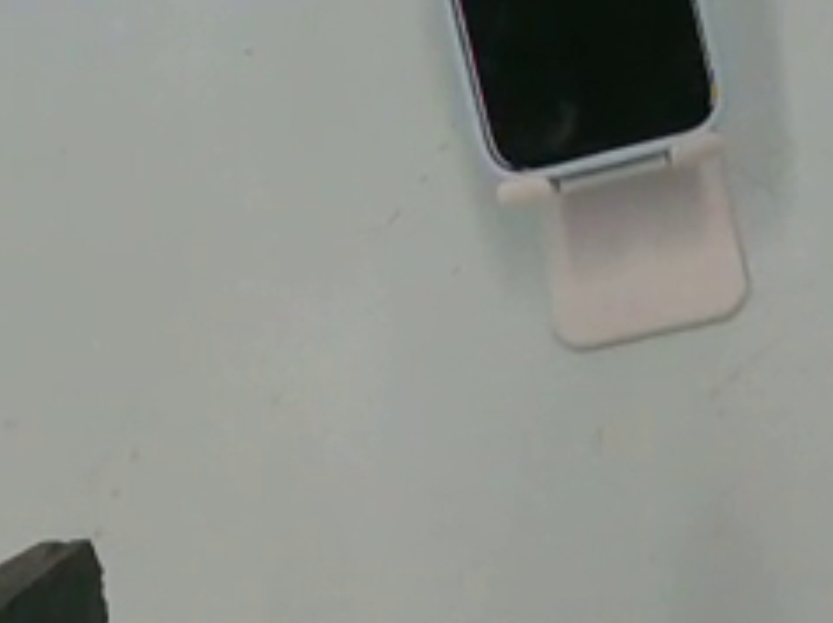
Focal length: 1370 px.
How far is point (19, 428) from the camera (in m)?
0.505
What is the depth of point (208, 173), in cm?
54.0
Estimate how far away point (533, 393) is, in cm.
45.8
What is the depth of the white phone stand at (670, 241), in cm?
46.4
